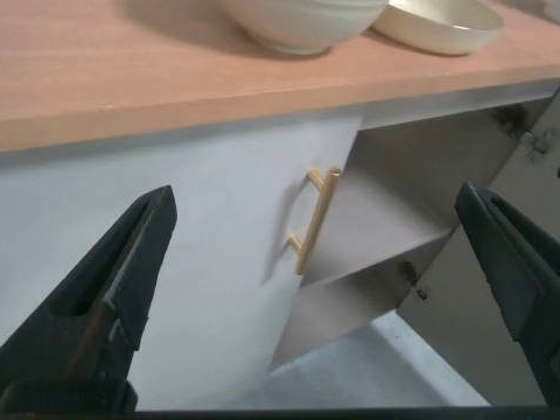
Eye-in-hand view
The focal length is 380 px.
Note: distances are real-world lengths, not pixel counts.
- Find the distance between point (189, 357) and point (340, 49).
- 39.1 centimeters
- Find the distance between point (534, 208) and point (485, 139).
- 13.3 centimeters
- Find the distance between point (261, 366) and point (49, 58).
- 59.4 centimeters
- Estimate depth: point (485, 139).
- 61.1 centimeters
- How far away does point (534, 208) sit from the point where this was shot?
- 57.2 centimeters
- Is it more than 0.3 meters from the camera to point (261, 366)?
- yes
